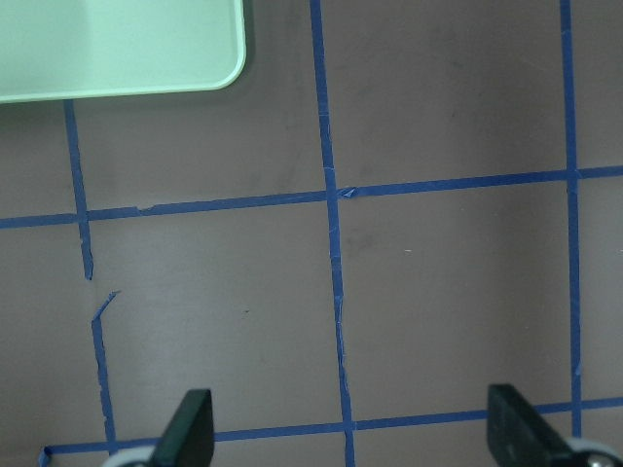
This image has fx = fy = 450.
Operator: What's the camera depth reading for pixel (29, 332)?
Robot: approximately 450 mm
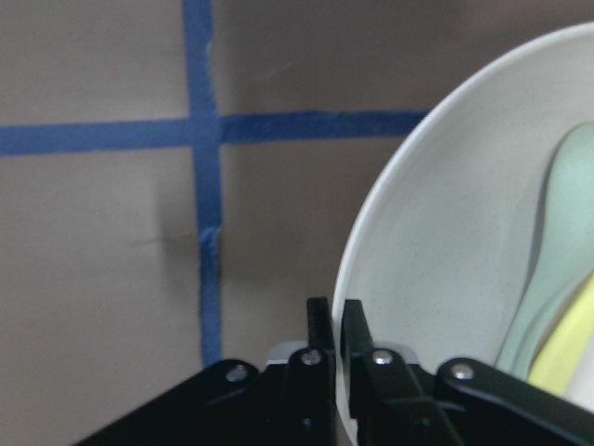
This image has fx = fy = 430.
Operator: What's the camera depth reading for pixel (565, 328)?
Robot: approximately 187 mm
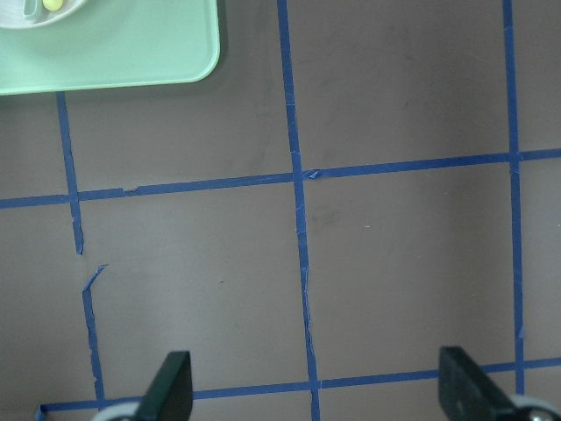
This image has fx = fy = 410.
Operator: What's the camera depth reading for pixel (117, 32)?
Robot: approximately 423 mm
